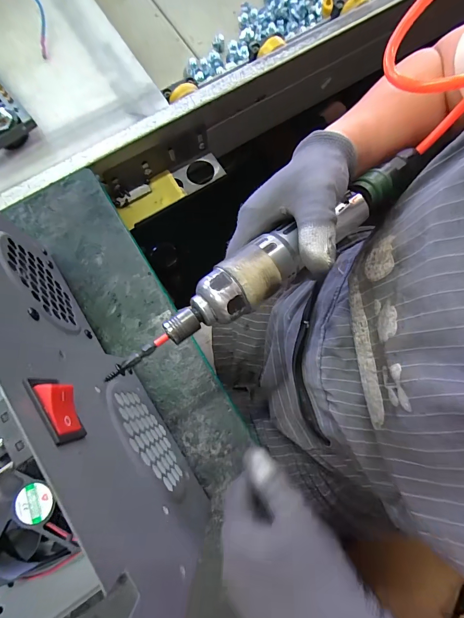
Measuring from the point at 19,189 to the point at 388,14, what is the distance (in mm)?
532

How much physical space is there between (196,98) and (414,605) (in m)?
0.69

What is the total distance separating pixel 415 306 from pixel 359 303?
0.07 metres

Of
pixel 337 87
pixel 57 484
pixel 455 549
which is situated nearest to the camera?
pixel 57 484

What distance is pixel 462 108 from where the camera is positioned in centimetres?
27.0

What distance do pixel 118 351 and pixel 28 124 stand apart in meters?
0.29

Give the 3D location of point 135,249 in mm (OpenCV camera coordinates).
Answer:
(-106, -65, 355)

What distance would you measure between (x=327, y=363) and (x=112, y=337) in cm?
22.1

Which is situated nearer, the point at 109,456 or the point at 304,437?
the point at 109,456

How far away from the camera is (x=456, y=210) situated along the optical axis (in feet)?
0.67

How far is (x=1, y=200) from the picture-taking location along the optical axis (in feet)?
1.21

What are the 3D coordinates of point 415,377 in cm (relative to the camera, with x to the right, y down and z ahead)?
(12.0, 4.4, 21.1)

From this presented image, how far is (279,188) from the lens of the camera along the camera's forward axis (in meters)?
0.23

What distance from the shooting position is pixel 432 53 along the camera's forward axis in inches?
12.37

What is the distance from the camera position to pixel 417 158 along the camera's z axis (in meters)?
0.28

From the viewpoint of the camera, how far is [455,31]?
0.31 metres

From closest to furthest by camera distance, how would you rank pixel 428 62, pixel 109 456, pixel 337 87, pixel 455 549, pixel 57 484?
pixel 57 484
pixel 109 456
pixel 455 549
pixel 428 62
pixel 337 87

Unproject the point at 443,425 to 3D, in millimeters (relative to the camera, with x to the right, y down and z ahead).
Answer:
(128, 70, 195)

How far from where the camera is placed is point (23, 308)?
0.23 meters

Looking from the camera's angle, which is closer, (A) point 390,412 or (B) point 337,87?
(A) point 390,412

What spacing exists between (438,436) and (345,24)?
0.50 m

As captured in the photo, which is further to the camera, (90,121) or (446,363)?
(90,121)

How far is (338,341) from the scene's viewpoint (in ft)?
1.03
